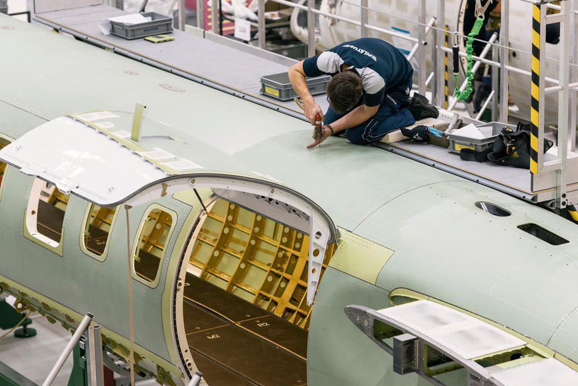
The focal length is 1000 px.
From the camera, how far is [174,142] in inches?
319

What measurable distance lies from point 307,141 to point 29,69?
3700mm

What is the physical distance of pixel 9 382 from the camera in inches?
427

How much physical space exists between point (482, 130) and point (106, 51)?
531cm

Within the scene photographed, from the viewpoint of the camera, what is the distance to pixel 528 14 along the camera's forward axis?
55.9 feet

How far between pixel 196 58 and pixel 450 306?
6.06 metres

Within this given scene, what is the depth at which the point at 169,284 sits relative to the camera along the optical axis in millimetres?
8551

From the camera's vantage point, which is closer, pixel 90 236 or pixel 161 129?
pixel 161 129

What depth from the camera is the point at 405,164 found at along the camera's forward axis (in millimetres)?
9004

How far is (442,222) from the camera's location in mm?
7966

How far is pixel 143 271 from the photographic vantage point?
32.1 ft

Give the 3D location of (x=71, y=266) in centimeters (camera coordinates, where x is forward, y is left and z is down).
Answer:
(963, 209, 71)

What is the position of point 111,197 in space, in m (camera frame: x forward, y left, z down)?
(7.00, 1.24, 0.03)

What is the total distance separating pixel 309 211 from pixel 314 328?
99 centimetres

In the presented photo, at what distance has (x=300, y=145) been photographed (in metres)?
9.45

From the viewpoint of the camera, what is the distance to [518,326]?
709 cm

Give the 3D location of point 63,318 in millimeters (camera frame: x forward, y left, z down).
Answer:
(10266, 2314, 1286)

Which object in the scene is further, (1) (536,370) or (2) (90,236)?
(2) (90,236)

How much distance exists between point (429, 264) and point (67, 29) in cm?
775

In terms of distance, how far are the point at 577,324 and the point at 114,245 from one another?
428cm

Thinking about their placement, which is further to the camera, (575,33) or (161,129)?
(575,33)

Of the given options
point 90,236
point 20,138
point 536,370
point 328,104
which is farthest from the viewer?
point 90,236

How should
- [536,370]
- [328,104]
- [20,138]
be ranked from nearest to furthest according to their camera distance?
[536,370] < [20,138] < [328,104]
